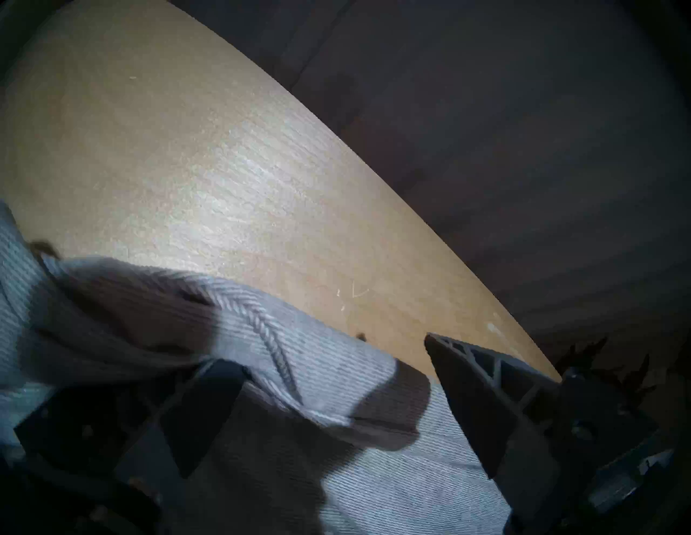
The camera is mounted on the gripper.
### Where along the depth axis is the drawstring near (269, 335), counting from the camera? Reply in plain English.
It's about 9.6cm away.

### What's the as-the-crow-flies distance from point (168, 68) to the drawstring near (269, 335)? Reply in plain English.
It comes to 17.4cm.

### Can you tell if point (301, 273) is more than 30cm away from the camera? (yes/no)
no

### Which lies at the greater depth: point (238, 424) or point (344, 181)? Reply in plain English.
I'd go with point (344, 181).

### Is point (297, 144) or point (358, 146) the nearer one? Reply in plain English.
Point (297, 144), by the look of it.

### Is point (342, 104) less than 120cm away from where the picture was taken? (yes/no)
yes

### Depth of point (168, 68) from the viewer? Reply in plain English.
Somewhere near 13.5cm.

